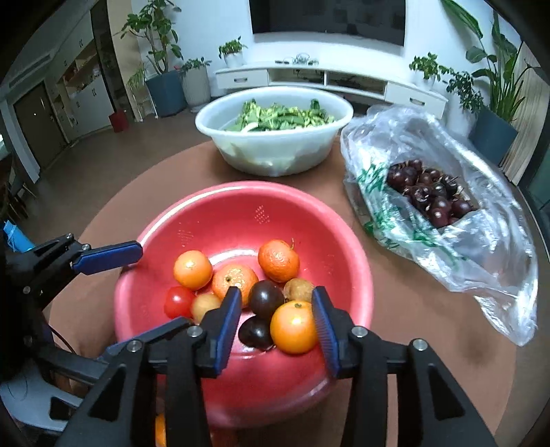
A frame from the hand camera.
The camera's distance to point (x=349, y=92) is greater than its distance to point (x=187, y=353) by 129.7 centimeters.
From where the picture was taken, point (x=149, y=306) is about 14.8 centimeters away.
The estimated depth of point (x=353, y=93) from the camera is 133.8 centimeters.
